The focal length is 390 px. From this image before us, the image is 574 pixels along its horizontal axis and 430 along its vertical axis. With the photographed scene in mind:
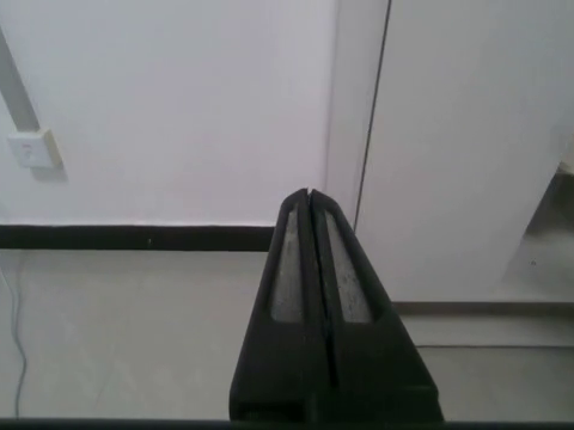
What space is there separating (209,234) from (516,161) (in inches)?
21.94

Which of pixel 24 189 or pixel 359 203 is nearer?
pixel 359 203

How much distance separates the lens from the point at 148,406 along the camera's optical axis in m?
0.604

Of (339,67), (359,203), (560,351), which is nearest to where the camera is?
(359,203)

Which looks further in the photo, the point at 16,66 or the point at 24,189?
the point at 24,189

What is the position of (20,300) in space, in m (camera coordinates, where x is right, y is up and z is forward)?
(-0.516, -0.166, 0.730)

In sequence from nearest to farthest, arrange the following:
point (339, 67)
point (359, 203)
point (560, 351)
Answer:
point (359, 203) → point (339, 67) → point (560, 351)

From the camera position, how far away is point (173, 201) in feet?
2.521

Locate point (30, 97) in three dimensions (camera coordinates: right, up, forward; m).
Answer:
(-0.435, 0.199, 0.642)

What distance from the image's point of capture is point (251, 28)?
1.963ft

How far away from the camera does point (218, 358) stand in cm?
66.5

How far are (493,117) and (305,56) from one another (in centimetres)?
31.4

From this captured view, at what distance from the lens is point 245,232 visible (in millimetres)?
805

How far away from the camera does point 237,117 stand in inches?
26.63

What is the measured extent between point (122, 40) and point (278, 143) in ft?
0.985

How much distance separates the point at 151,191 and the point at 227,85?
0.861 ft

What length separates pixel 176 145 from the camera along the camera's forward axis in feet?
2.300

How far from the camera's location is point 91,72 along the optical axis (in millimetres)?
624

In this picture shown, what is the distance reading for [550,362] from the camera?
27.33 inches

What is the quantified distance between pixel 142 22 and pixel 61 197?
38.3 cm

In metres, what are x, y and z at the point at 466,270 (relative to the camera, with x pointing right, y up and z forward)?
(0.262, -0.082, 0.573)

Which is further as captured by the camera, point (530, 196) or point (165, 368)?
point (165, 368)

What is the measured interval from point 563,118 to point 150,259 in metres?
0.734
